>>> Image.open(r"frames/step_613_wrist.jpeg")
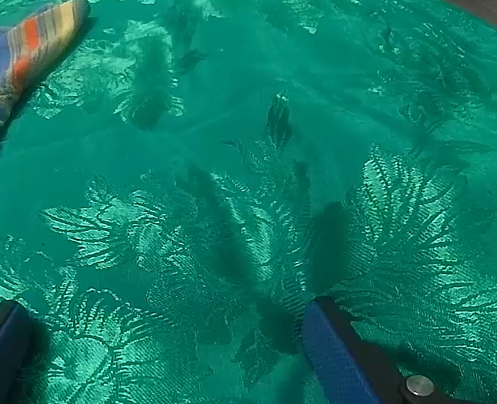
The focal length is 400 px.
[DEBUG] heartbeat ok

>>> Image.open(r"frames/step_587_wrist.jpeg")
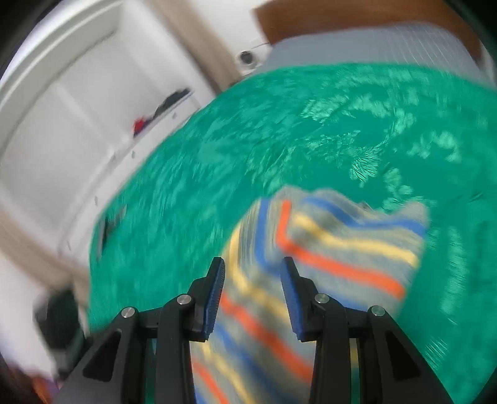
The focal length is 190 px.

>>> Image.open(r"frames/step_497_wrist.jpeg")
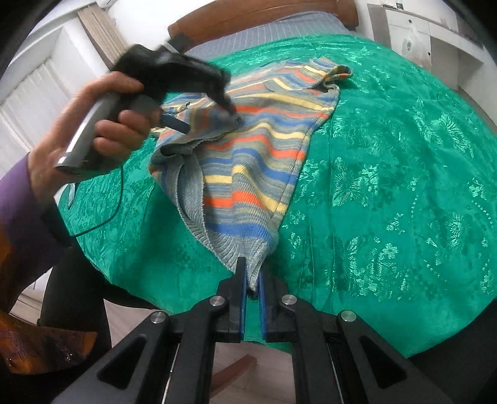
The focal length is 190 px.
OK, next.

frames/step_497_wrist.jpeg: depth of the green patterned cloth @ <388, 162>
About 0.148 meters.
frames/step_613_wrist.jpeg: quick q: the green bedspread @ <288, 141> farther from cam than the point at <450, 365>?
yes
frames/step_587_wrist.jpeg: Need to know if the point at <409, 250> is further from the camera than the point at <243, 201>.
no
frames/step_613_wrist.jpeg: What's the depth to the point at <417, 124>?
It's 0.142 meters away.
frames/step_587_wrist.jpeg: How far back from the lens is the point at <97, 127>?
It's roughly 1.609 meters from the lens.
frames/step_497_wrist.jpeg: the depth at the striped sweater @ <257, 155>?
About 0.180 meters from the camera.
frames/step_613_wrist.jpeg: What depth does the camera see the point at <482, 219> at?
Close to 0.111 meters.
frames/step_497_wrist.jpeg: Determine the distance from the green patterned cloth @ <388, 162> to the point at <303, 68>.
Estimated: 0.266 meters.
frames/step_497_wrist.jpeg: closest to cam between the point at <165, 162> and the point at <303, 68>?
The point at <165, 162> is closest.
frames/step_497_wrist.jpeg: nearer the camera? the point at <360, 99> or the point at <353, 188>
The point at <353, 188>, I think.
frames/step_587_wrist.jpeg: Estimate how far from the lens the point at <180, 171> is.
I'd say 0.449 meters.
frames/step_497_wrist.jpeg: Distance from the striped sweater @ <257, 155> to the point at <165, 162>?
They're about 0.129 meters apart.
